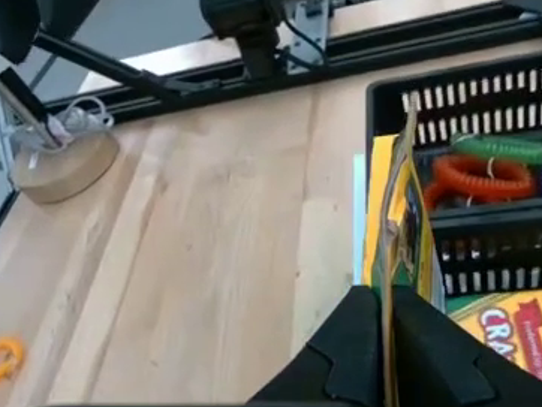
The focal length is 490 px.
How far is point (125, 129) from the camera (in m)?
0.719
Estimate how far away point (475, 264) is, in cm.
23.5
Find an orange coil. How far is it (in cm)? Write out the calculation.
Location: (458, 169)
Opposite edges: (435, 174), (534, 184)
Size in the image = √((534 − 435)² + (184 − 174)²) = 100 px
Actual size ≈ 5.7 cm
Distance from the camera = focal length × actual size ÷ size in the image = 490 × 5.7 ÷ 100 = 27.9 cm
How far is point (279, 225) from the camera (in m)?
0.518
